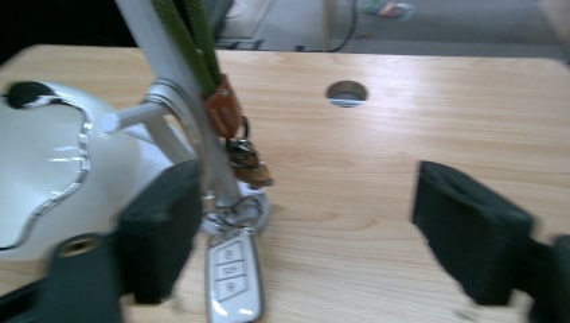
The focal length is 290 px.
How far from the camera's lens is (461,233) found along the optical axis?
0.229 feet

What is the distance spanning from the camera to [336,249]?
0.761 ft

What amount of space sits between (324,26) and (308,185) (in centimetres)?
139.8

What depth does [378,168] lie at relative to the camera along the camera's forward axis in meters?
0.28

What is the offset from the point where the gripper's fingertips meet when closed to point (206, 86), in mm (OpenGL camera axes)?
(-48, 44, -33)

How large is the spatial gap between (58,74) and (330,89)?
410mm

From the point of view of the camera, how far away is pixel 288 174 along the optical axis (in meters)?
0.28

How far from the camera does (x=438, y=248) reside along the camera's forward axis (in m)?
0.08

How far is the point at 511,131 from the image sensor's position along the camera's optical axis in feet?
0.94

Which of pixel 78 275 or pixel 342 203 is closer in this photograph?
pixel 78 275

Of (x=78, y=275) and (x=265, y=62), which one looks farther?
(x=265, y=62)

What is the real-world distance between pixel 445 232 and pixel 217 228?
7.13 inches

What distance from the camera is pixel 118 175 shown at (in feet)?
0.70

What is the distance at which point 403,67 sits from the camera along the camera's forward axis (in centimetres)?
36.4

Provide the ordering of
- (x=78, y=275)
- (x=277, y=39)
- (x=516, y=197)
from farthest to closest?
(x=277, y=39) → (x=516, y=197) → (x=78, y=275)

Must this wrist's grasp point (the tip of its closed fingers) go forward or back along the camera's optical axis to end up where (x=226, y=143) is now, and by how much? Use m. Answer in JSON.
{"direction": "forward", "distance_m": 0.076}

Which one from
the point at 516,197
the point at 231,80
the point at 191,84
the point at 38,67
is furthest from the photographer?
the point at 38,67

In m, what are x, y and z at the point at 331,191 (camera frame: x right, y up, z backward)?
(0.043, -0.028, -0.266)

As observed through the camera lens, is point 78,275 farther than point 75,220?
No

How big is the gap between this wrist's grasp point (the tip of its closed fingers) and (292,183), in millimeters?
164

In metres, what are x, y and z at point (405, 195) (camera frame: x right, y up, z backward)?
(0.106, -0.030, -0.255)

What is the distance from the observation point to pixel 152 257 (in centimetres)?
6.5

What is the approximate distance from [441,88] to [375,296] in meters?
0.25

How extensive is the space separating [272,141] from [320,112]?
67mm

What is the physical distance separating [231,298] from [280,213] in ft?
0.27

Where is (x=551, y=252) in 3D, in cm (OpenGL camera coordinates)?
(5.4, -1.8, -5.8)

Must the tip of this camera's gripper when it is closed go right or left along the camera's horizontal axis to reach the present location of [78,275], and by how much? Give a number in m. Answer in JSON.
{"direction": "left", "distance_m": 0.047}
